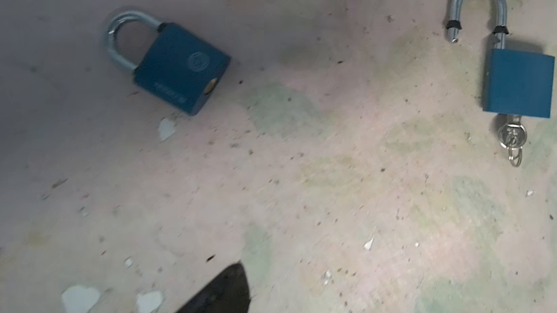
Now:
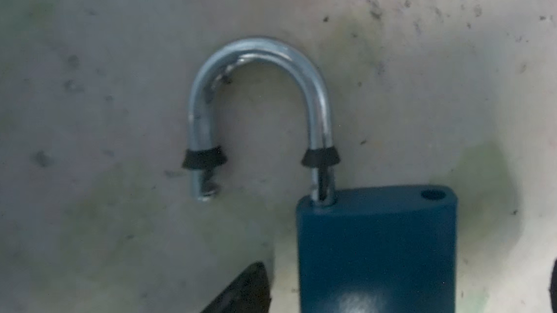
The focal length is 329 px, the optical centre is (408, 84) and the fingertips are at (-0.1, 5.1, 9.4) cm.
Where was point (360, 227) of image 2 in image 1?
[517, 57]
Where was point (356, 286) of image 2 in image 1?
[513, 81]
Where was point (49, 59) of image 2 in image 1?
out of view
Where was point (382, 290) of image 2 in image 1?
[523, 85]
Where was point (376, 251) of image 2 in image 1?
[522, 68]
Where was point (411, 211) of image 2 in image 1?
[538, 53]
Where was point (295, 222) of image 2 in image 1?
[483, 60]
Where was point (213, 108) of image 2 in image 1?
[460, 5]
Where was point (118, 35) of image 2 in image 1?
out of view
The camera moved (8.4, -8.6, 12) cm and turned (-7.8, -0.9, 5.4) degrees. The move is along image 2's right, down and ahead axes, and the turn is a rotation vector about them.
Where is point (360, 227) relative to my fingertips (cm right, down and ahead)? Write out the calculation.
In image 1: (517, 57)
Lens distortion: small
Without the rotation = (517, 57) rotated by (7.8, 0.9, -5.4) degrees = (520, 0)
Shift in y = 0 − 227 = -227 px
Pixels from centre = 0 − 84 = -84 px
Depth = (focal length × move down − pixels from centre × move ahead) ÷ shift = (329 × (-8.6) − (-84) × 12) ÷ (-227) = (-2829.4 − (-1008)) ÷ (-227) = -1821.4 ÷ (-227) = 8.0 cm
Right of the camera ≈ -1.1 cm
Down from the camera ≈ 3.2 cm
From the fingertips = (right, down, depth) − fingertips = (-1.1, 3.2, 8.0) − (-0.1, 5.1, 9.4) = (-1.0, -1.9, -1.4) cm
Between the fingers? no
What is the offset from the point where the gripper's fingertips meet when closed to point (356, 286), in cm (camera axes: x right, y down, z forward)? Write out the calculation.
In image 1: (513, 81)
Lens distortion: small
Without the rotation = (513, 81) rotated by (7.8, 0.9, -5.4) degrees = (517, 25)
Shift in y = 25 − 286 = -261 px
Pixels from centre = 25 − 84 = -59 px
Depth = (focal length × move down − pixels from centre × move ahead) ÷ shift = (329 × (-8.6) − (-59) × 12) ÷ (-261) = (-2829.4 − (-708)) ÷ (-261) = -2121.4 ÷ (-261) = 8.1 cm
Right of the camera ≈ -1.3 cm
Down from the camera ≈ 4.6 cm
From the fingertips = (right, down, depth) − fingertips = (-1.3, 4.6, 8.1) − (-0.1, 5.1, 9.4) = (-1.2, -0.5, -1.3) cm
Between the fingers? maybe
